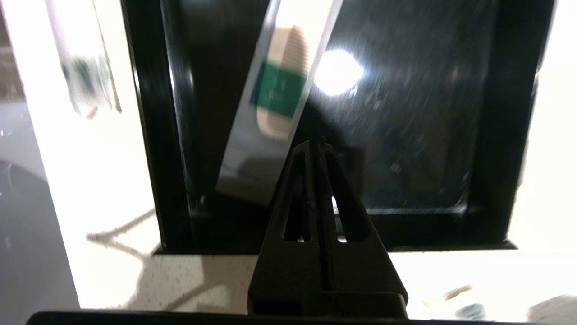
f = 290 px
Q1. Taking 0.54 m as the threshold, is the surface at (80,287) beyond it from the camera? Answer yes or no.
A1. no

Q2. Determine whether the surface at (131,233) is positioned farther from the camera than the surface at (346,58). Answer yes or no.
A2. yes

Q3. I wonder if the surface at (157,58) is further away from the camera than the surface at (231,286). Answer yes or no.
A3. no

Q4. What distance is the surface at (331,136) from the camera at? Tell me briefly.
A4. The camera is 0.192 m from the surface at (331,136).

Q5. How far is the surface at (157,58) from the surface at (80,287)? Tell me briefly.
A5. 0.194 m or so.

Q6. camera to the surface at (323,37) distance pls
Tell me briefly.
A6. Approximately 0.174 m.

